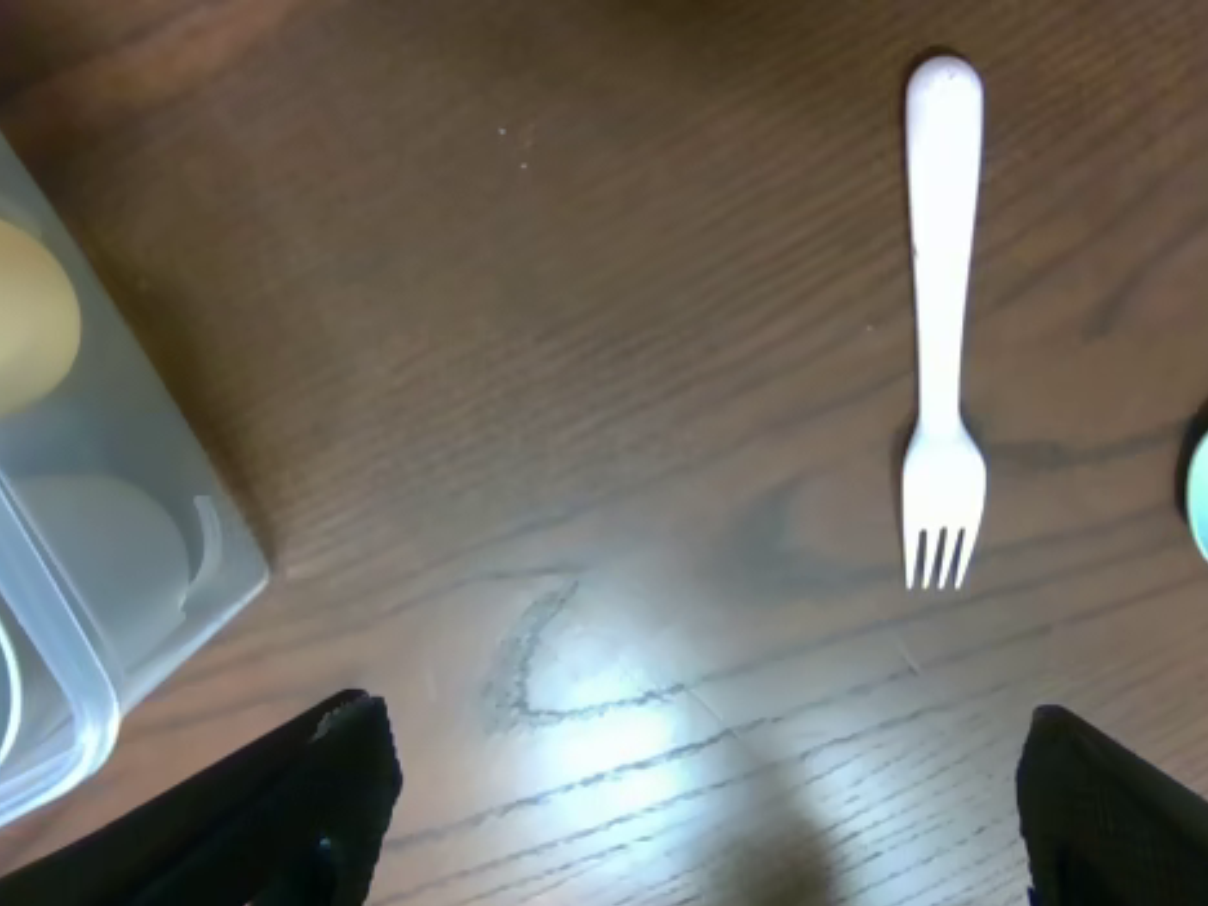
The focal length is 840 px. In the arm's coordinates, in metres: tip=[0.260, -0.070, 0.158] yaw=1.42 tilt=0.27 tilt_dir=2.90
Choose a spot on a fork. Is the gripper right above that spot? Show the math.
Fork: pixel (940, 308)
Going straight down, the gripper lands at: (683, 487)
Gap right in the picture ≈ 0.076 m
Gap up in the picture ≈ 0.057 m
Picture right, in the arm's axes = (cos(yaw), sin(yaw)) = (cos(1.42), sin(1.42)) = (0.150, 0.989)
Picture up, in the arm's axes = (-sin(yaw), cos(yaw)) = (-0.989, 0.150)
Move = gap right × picture right + gap up × picture up = 0.076 × (0.150, 0.989) + 0.057 × (-0.989, 0.150) = (-0.045, 0.084) m
Goal = tip + move = (0.260, -0.070) + (-0.045, 0.084) = (0.215, 0.014) m
Length of the move = √((-0.045)² + 0.084²) = 0.095 m
Lined up (within 0.02 m)? 0.095 ≥ 0.02, so no
